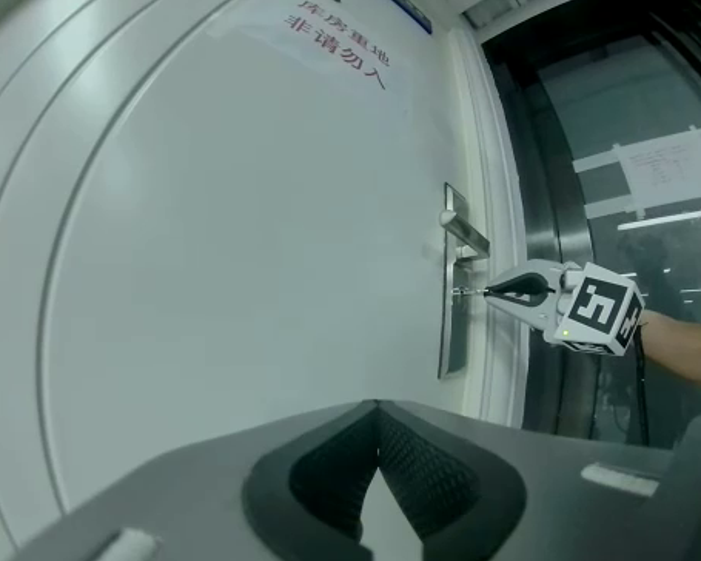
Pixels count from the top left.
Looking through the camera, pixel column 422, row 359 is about 12 inches away.
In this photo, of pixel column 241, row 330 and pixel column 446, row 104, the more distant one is pixel column 446, row 104.
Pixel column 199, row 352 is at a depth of 6 inches.
